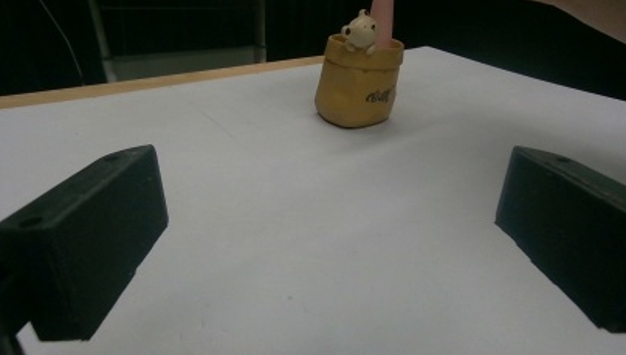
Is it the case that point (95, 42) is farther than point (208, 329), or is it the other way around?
point (95, 42)

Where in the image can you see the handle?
(385, 19)

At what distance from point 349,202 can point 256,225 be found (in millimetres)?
69

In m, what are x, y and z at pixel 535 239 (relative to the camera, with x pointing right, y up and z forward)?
(0.049, -0.014, 0.073)

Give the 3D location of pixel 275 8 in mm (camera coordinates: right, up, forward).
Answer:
(-197, 875, 1740)

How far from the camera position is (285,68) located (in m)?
0.51

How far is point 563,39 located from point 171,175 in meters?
0.79

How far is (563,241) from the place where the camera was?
66 mm

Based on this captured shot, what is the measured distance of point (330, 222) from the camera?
0.720 feet

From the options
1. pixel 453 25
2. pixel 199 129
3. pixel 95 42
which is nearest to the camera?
pixel 199 129

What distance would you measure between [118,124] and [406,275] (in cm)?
28.3

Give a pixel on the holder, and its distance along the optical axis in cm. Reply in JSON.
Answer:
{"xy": [360, 84], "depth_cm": 31.7}

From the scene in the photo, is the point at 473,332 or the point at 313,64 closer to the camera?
the point at 473,332

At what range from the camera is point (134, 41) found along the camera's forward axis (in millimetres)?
1494

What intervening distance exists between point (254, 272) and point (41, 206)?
132mm

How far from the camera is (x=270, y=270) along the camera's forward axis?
0.18m

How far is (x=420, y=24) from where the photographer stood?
44.99 inches

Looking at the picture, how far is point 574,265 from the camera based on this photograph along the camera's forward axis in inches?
2.52

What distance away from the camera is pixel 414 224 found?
22.5cm
